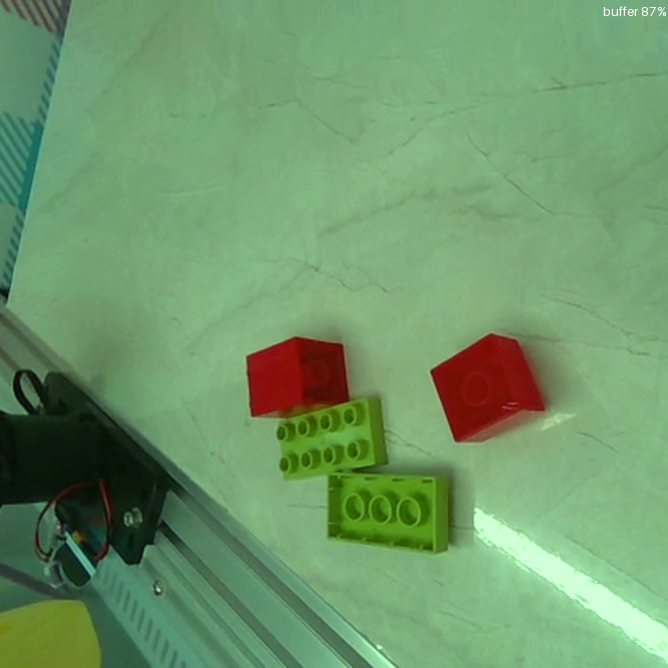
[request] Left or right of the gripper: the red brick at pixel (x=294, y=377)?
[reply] left
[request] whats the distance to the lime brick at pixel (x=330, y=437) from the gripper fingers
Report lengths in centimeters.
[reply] 21.8
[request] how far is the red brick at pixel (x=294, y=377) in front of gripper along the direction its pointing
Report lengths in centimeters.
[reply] 19.9
